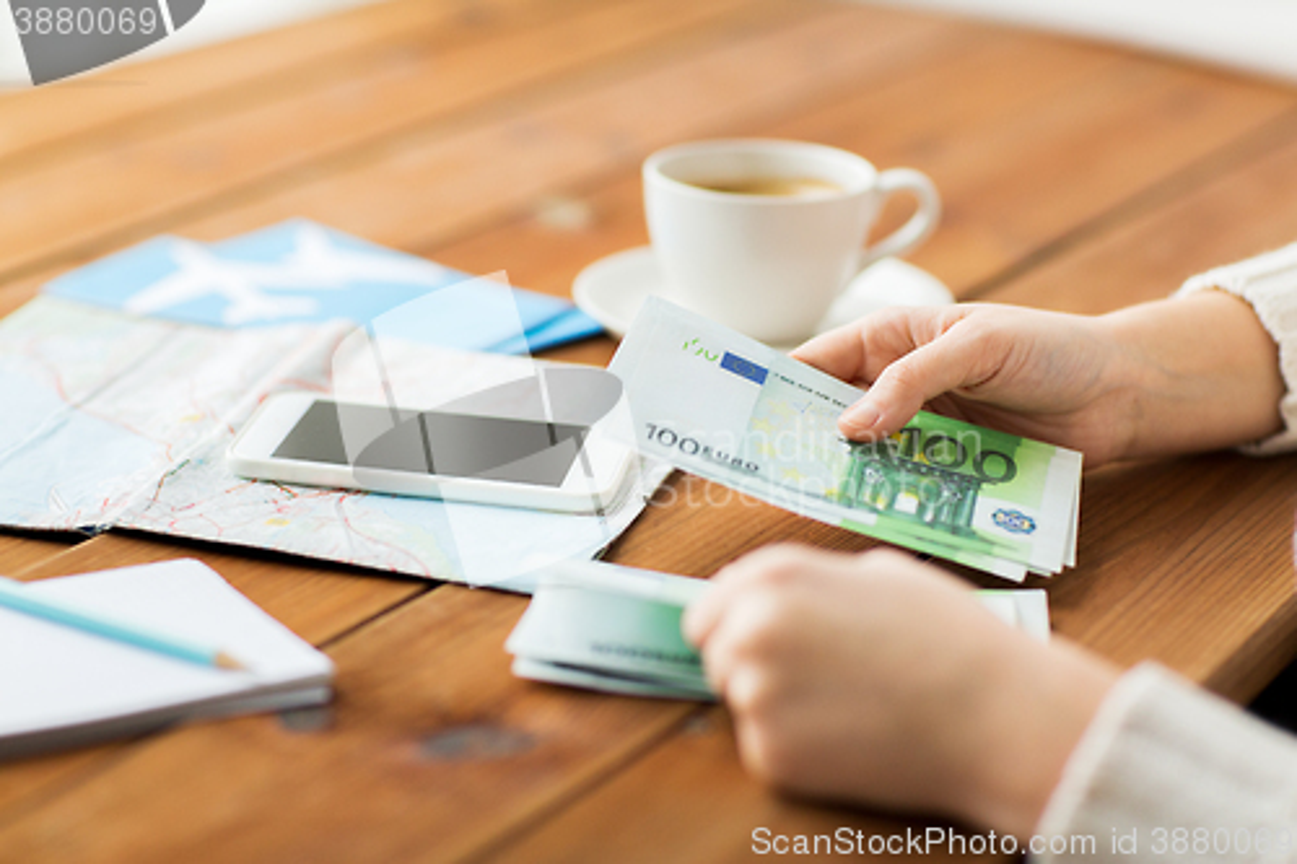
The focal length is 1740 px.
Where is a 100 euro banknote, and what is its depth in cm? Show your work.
Pixel: (839, 476)
Endpoints: (610, 367), (1072, 538)
Apparent size = √((1072 - 610)² + (538 - 367)²) = 493 px
Actual size ≈ 15.0 cm
Depth = focal length × actual size / apparent size = 1740 × 15.0 / 493 = 52.9 cm
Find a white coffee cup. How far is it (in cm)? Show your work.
Pixel: (771, 232)
Endpoints: (649, 234), (937, 219)
Apparent size = √((937 - 649)² + (234 - 219)²) = 288 px
Actual size ≈ 10.5 cm
Depth = focal length × actual size / apparent size = 1740 × 10.5 / 288 = 63.4 cm
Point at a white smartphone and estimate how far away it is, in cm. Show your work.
Pixel: (429, 455)
Endpoints: (237, 439), (626, 476)
Apparent size = √((626 - 237)² + (476 - 439)²) = 391 px
Actual size ≈ 12.2 cm
Depth = focal length × actual size / apparent size = 1740 × 12.2 / 391 = 54.3 cm
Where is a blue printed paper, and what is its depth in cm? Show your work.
Pixel: (315, 289)
Endpoints: (50, 284), (595, 325)
Apparent size = √((595 - 50)² + (325 - 284)²) = 547 px
Actual size ≈ 21.0 cm
Depth = focal length × actual size / apparent size = 1740 × 21.0 / 547 = 66.8 cm
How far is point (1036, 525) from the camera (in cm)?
51.8
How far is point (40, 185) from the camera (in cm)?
77.1
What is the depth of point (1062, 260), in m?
0.71
